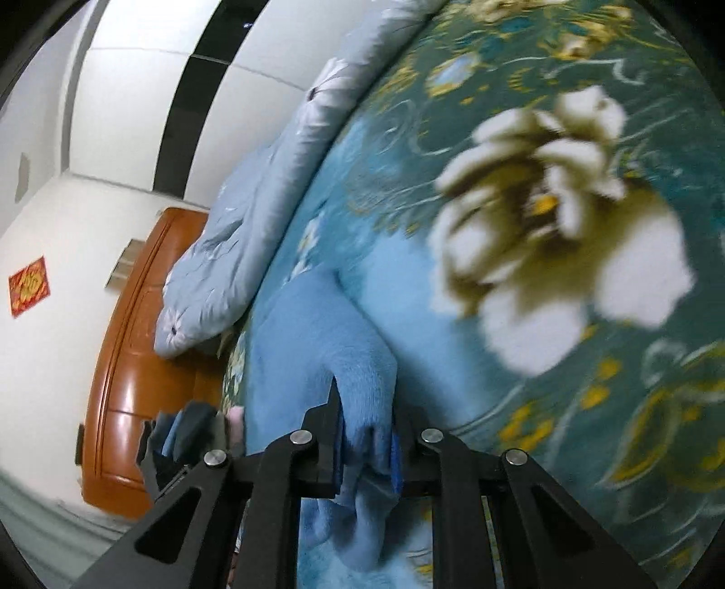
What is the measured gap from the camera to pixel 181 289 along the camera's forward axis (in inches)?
35.26

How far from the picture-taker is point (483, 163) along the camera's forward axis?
147 millimetres

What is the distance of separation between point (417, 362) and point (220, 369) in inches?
45.29

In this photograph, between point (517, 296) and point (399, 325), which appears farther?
point (399, 325)

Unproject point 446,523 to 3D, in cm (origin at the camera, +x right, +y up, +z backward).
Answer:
(1.9, -4.7, -4.7)

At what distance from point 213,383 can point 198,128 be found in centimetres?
154.3

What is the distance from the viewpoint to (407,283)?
0.193m

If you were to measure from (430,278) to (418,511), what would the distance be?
0.474 feet

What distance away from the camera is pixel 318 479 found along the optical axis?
0.067 metres

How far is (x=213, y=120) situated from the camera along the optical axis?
1.247 m

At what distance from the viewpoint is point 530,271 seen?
111 mm

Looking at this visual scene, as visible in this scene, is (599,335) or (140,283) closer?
(599,335)

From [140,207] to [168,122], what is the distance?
2.112 feet

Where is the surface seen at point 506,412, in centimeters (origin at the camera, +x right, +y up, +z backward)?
(6.4, -4.4, -10.7)

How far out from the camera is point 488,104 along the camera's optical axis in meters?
0.147

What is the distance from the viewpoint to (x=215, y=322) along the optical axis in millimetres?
821

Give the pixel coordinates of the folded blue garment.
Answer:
(316, 344)

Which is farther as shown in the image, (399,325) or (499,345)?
(399,325)

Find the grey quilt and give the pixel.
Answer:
(254, 217)
